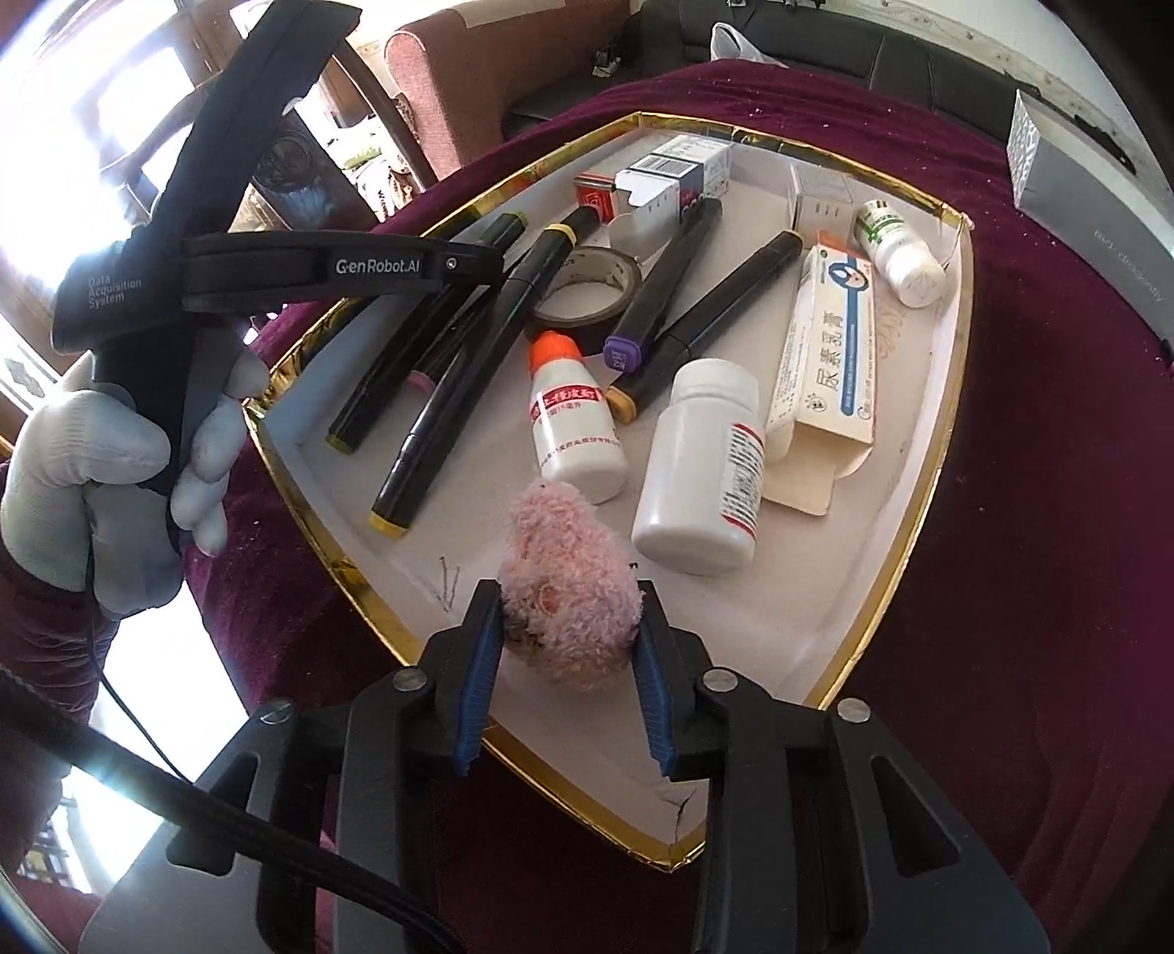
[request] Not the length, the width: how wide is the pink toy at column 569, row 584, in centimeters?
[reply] 3.4 cm
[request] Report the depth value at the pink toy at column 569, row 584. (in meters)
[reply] 0.096 m
